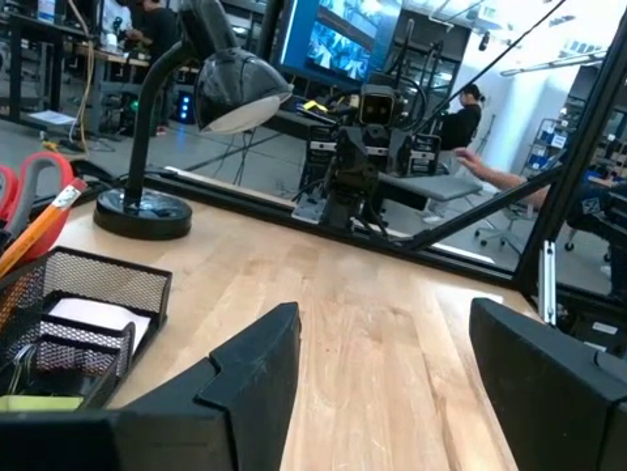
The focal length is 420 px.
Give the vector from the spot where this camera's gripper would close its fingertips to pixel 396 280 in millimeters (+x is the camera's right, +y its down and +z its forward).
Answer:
(113, 50, 547)

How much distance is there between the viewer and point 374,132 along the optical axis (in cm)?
59.3

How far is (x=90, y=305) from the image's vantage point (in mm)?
386

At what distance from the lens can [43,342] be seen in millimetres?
313

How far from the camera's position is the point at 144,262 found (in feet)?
1.687

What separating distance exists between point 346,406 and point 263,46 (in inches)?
49.66

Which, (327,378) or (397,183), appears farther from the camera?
(397,183)

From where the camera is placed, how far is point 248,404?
6.8cm

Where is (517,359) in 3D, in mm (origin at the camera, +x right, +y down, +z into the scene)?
(39, 24, 78)

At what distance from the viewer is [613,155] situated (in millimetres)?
4648

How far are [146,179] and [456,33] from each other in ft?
15.686

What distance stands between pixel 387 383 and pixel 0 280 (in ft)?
1.027

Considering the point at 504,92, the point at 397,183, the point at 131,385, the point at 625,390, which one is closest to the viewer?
the point at 625,390

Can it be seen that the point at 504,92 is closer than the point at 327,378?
No

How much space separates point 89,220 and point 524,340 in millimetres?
614

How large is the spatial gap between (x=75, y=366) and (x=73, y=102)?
16.432ft

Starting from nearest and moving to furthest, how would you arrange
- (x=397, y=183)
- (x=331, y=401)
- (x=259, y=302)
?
(x=331, y=401), (x=259, y=302), (x=397, y=183)

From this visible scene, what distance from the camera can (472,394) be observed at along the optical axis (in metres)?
0.417

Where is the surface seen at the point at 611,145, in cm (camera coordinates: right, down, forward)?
(346.2, -104.0, 464.6)

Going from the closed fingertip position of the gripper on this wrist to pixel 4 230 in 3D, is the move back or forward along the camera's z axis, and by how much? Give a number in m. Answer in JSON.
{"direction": "forward", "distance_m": 0.136}

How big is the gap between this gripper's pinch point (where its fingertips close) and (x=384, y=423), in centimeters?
28.0

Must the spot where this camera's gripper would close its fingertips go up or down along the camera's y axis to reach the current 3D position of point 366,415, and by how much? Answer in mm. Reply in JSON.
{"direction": "down", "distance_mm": 132}

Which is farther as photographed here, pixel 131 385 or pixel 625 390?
pixel 131 385

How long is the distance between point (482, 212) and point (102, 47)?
4.525 metres

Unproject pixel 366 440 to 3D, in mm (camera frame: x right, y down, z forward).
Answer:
(42, 160, 325)

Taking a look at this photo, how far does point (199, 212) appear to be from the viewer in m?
0.724

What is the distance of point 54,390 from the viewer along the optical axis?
11.66 inches
